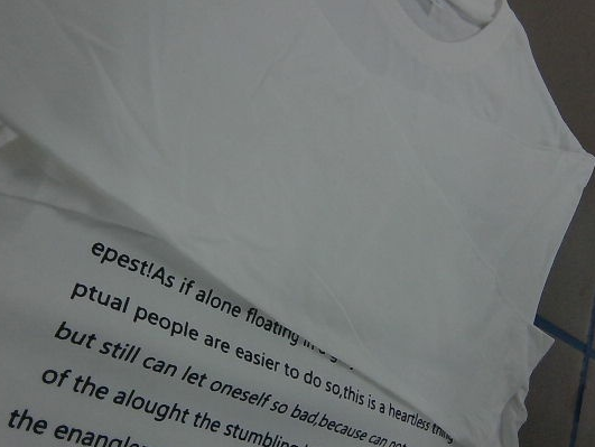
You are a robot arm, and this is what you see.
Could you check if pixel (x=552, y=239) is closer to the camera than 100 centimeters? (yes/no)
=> yes
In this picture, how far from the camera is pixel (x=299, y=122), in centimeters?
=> I'd say 34.2 centimeters.
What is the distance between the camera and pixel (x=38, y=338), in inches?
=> Looks like 9.6 inches.
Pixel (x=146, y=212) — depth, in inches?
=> Its depth is about 10.9 inches.
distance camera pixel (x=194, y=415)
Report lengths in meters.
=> 0.291 meters or so.
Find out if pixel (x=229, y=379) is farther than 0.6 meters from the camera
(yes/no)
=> no
